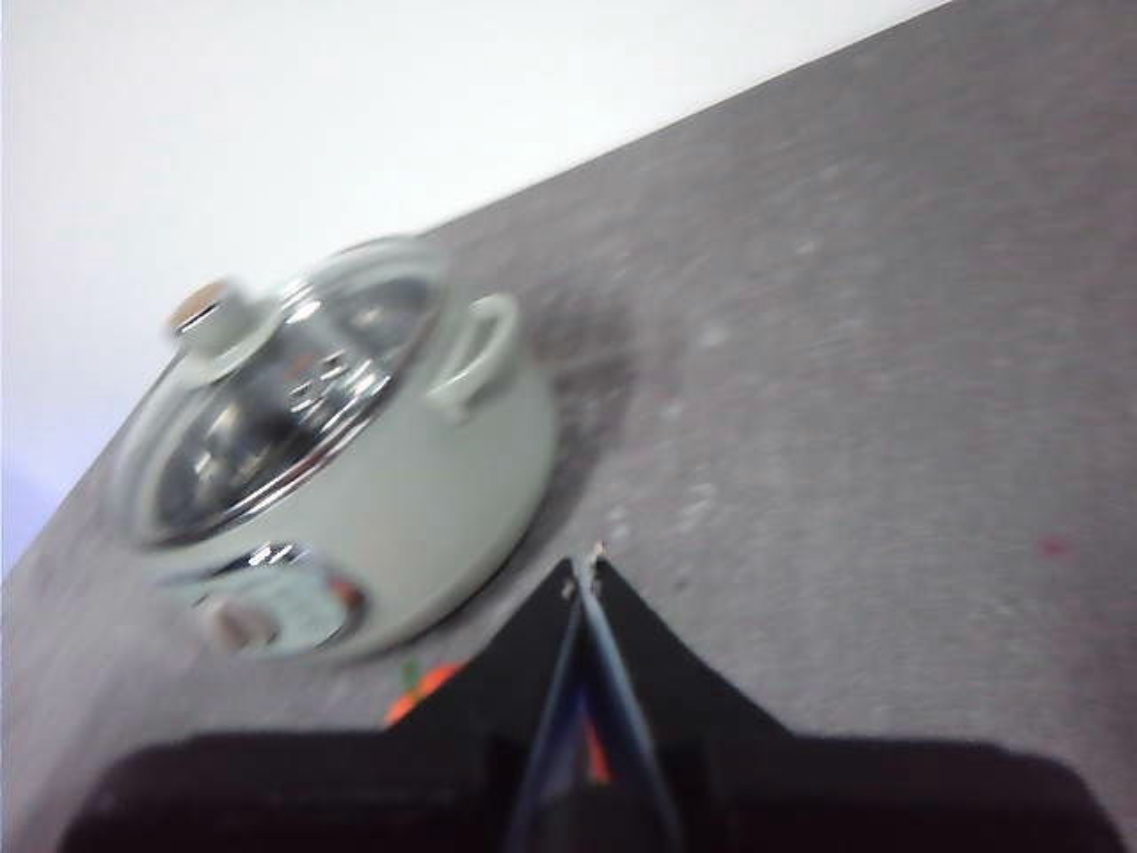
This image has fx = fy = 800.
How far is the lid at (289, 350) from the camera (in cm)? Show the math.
Actual size ~ 23.7 cm
Edges: (112, 512), (410, 240)
Size in the image = sqrt((410 - 112)**2 + (512 - 240)**2) = 403 px
Depth = focal length * actual size / size in the image = 800 * 23.7 / 403 = 47.0 cm
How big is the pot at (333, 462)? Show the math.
Actual size ~ 26.4 cm
Edges: (111, 514), (551, 399)
Size in the image = sqrt((551 - 111)**2 + (514 - 399)**2) = 455 px
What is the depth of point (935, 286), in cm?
43.9
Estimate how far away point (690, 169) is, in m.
0.679
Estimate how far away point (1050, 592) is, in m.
0.301
